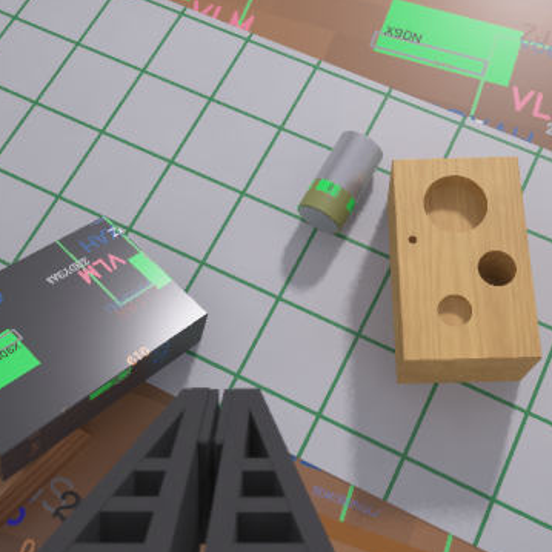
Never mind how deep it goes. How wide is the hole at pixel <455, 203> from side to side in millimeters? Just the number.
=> 31
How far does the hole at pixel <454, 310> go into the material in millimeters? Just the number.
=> 5
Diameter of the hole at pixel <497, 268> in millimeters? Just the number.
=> 18
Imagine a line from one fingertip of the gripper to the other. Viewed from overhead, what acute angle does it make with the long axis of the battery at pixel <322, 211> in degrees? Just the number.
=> 62
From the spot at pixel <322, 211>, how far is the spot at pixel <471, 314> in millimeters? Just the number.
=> 93
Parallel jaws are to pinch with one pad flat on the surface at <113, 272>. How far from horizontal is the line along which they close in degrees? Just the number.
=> 65
